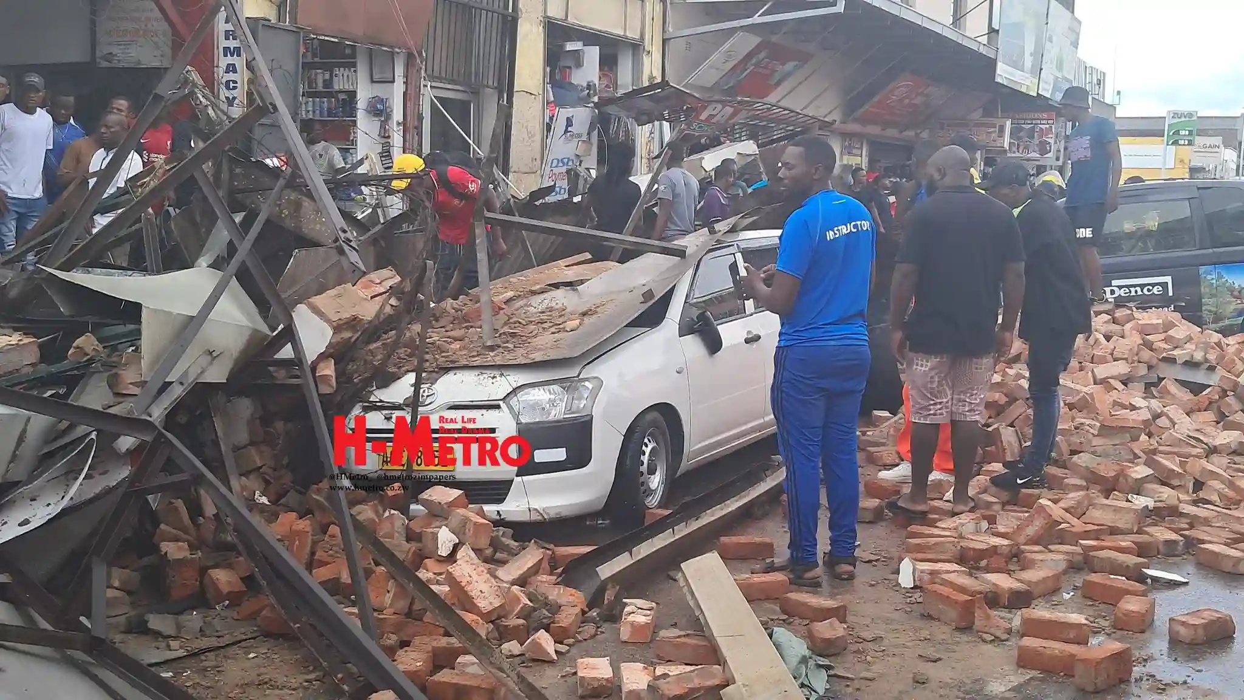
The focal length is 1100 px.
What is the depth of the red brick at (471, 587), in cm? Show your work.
Endpoints: (458, 560), (496, 619)
Actual size: about 26.6 cm
Size in pixels = sqrt((496 - 458)^2 + (619 - 560)^2) = 70 px
Distance = focal length * actual size / size in pixels = 1100 * 26.6 / 70 = 418.0 cm
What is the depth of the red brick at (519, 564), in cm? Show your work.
Endpoints: (503, 582), (546, 549)
Actual size: about 22.3 cm
Size in pixels = sqrt((546 - 503)^2 + (582 - 549)^2) = 54 px
Distance = focal length * actual size / size in pixels = 1100 * 22.3 / 54 = 454.3 cm
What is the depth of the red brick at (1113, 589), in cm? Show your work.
Endpoints: (1082, 579), (1146, 594)
Actual size: about 27.2 cm
Size in pixels = sqrt((1146 - 1082)^2 + (594 - 579)^2) = 66 px
Distance = focal length * actual size / size in pixels = 1100 * 27.2 / 66 = 453.3 cm
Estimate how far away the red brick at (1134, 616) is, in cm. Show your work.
Endpoints: (1113, 613), (1154, 613)
Actual size: about 16.1 cm
Size in pixels = 1154 - 1113 = 41 px
Distance = focal length * actual size / size in pixels = 1100 * 16.1 / 41 = 432.0 cm
